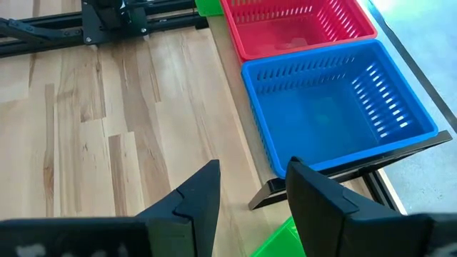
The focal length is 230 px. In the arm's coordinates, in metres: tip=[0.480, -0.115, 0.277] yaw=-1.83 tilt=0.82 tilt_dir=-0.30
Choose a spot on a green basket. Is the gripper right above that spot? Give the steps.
Green basket: pixel (283, 243)
Where the gripper would land: (232, 220)
Error right in the picture ≈ 0.078 m
Error up in the picture ≈ -0.033 m
Picture right, in the arm's axes = (cos(yaw), sin(yaw)) = (cos(-1.83), sin(-1.83)) = (-0.256, -0.967)
Picture up, in the arm's axes = (-sin(yaw), cos(yaw)) = (0.967, -0.256)
Move = error right * picture right + error up * picture up = 0.078 * (-0.256, -0.967) + (-0.033) * (0.967, -0.256) = (-0.052, -0.067) m
New position = tip + move = (0.480, -0.115) + (-0.052, -0.067) = (0.428, -0.182) m
Length of the move = sqrt((-0.052)^2 + (-0.067)^2) = 0.085 m
Lined up (within 0.02 m)? 0.085 >= 0.02, so no
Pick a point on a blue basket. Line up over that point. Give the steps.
Blue basket: pixel (340, 113)
Where the gripper would land: (232, 220)
Error right in the picture ≈ 0.184 m
Error up in the picture ≈ 0.172 m
Picture right, in the arm's axes = (cos(yaw), sin(yaw)) = (cos(-1.83), sin(-1.83)) = (-0.256, -0.967)
Picture up, in the arm's axes = (-sin(yaw), cos(yaw)) = (0.967, -0.256)
Move = error right * picture right + error up * picture up = 0.184 * (-0.256, -0.967) + 0.172 * (0.967, -0.256) = (0.119, -0.222) m
New position = tip + move = (0.480, -0.115) + (0.119, -0.222) = (0.599, -0.337) m
Length of the move = sqrt(0.119^2 + (-0.222)^2) = 0.252 m
Lined up before moving (within 0.02 m)? 0.252 >= 0.02, so no
